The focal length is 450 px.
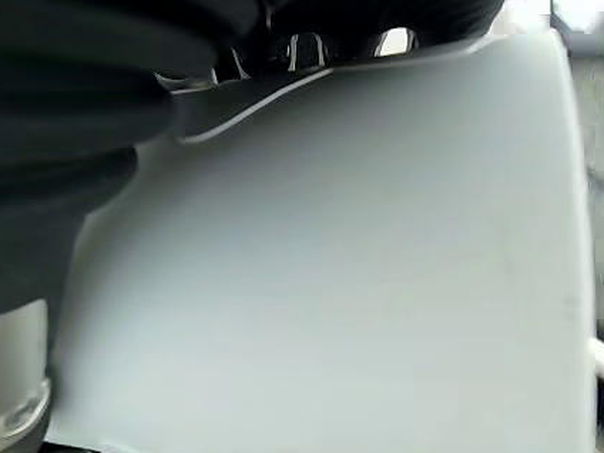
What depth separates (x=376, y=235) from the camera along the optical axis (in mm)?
76

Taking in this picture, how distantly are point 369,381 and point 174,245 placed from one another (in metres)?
0.041

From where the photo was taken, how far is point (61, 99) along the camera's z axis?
0.047 meters

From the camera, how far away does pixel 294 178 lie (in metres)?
0.080

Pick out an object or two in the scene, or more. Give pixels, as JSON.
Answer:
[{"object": "pale grey-white plate", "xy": [336, 281]}]

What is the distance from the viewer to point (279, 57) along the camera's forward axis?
0.100 metres

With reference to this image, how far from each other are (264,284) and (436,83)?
0.046 metres

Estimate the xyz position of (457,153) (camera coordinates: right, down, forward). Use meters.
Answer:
(0.026, -0.012, 0.074)

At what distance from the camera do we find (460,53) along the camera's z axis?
0.078 m

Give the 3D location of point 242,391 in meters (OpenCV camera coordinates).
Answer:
(-0.011, 0.030, 0.082)

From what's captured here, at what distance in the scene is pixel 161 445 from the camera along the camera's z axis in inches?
3.52

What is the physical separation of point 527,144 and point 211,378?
0.067 meters

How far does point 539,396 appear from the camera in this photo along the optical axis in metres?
0.067

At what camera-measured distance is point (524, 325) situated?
6.9 centimetres
